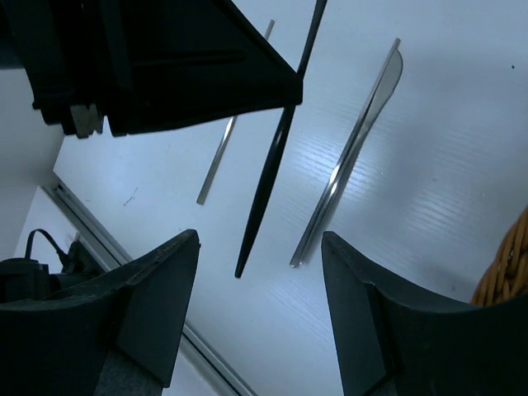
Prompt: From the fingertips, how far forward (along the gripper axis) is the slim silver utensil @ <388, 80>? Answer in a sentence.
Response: The slim silver utensil @ <388, 80> lies ahead of the gripper tips, along the gripper axis, by 0.187 m.

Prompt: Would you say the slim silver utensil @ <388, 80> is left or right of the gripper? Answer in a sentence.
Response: The slim silver utensil @ <388, 80> is positioned to the gripper's right.

